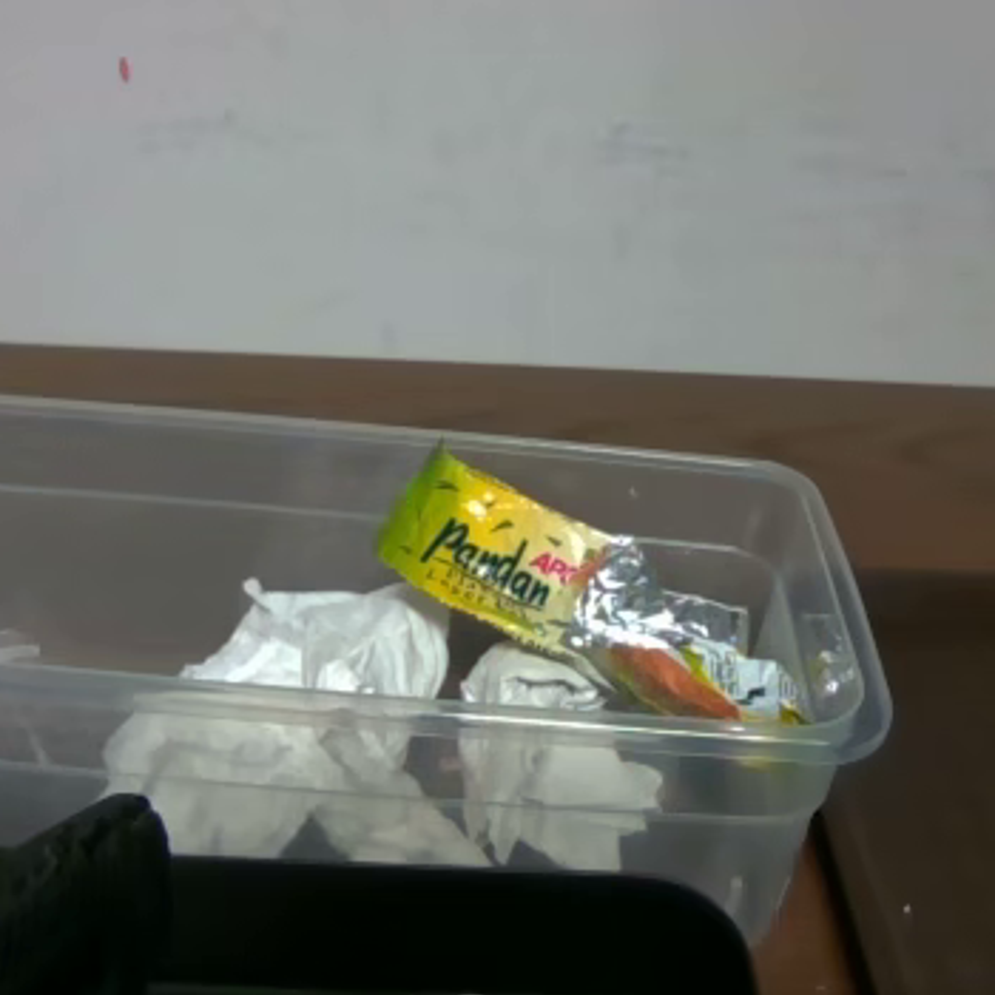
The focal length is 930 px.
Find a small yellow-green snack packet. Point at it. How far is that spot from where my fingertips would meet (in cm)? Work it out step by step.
Where the fingertips would meet: at (586, 839), depth ~ 9.5 cm
Small yellow-green snack packet: at (479, 544), depth ~ 29.8 cm
Ahead = object depth - fingertip depth = 29.8 - 9.5 = 20.3 cm
Right of the fingertips ~ -3.7 cm
Down from the fingertips ~ -2.4 cm
Straight-line distance = sqrt(ahead**2 + right**2 + down**2) = sqrt(20.3**2 + (-3.7)**2 + (-2.4)**2) = 20.8 cm
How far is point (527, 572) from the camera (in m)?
0.300
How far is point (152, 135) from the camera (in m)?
0.535
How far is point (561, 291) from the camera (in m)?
0.598
